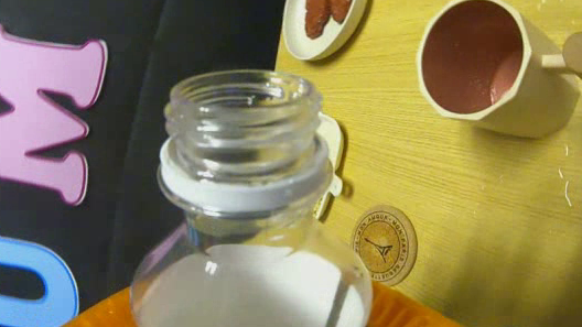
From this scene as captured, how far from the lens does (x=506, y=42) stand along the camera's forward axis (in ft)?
0.677

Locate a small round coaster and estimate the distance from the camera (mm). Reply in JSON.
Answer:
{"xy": [386, 247], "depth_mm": 363}

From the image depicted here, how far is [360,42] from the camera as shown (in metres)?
0.462

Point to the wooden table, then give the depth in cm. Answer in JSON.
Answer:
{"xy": [535, 236], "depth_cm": 22.7}

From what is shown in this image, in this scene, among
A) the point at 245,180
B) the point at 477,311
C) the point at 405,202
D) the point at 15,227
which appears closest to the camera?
the point at 245,180

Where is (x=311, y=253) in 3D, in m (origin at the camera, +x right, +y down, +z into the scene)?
(0.006, 0.027, 0.092)

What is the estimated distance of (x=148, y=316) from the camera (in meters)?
0.087

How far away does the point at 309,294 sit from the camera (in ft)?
0.285

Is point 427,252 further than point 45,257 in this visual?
No

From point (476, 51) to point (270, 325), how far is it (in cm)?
23.3

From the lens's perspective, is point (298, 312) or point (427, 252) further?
point (427, 252)

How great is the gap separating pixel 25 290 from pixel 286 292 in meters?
0.823

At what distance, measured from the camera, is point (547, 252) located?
213 mm

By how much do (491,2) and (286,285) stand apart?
0.202m

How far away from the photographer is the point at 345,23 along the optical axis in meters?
0.447

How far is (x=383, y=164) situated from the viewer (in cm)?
40.2

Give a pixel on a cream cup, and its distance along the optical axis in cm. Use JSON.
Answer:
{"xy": [496, 67], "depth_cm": 23.0}

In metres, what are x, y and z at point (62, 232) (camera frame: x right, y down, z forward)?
(-0.463, 0.178, 0.625)

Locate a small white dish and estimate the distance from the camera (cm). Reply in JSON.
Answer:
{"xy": [325, 1], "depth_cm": 50.8}

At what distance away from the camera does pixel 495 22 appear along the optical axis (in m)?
0.189

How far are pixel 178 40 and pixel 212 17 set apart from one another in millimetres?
100
